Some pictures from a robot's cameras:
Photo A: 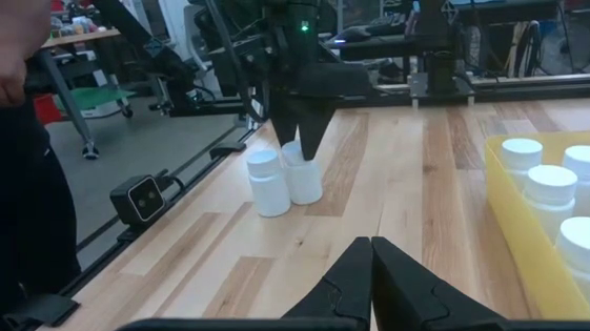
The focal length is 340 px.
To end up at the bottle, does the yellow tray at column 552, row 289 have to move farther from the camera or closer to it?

farther

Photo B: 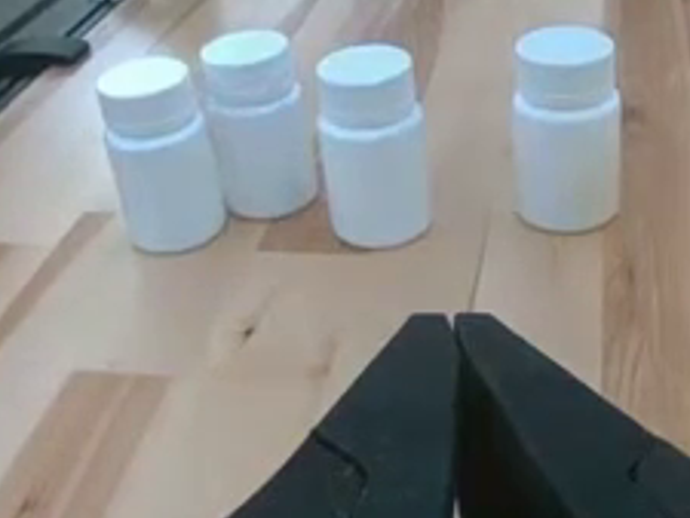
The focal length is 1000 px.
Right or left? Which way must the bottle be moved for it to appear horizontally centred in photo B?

left

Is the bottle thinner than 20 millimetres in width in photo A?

no

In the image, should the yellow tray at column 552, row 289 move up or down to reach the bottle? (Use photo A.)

up

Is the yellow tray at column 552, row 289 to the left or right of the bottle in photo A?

right

